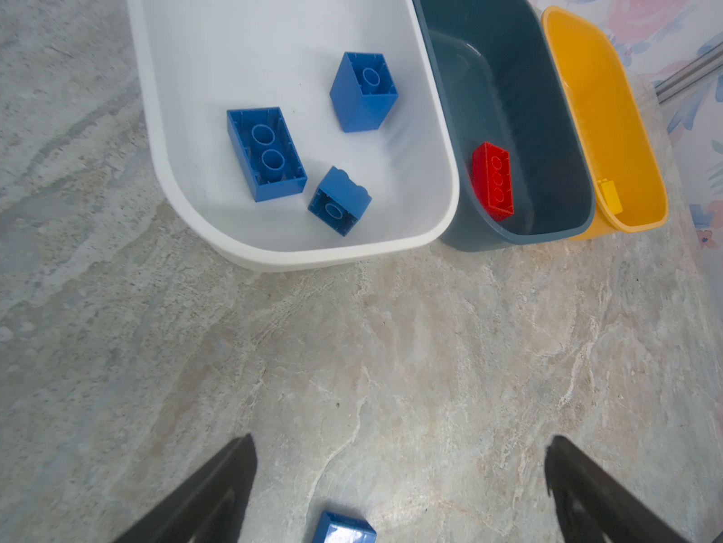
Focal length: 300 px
Q1. Which way in the image should the red lego at (492, 170) be dragged so it ends up nearer the blue brick at (341, 198), right or left?
A1. left

Q2. Copying the photo's arrangement of the blue lego at (272, 168) and the red lego at (492, 170) onto a shelf, which side would the red lego at (492, 170) occupy, right or left?
A2. right

Q3. Rebuilding this photo as paper cutout layers, should the blue brick at (341, 198) be placed behind the red lego at (492, 170)?
A3. no

Q4. Towing the red lego at (492, 170) and the blue lego at (272, 168) away from the lens together, is the blue lego at (272, 168) the trailing one?
A4. yes

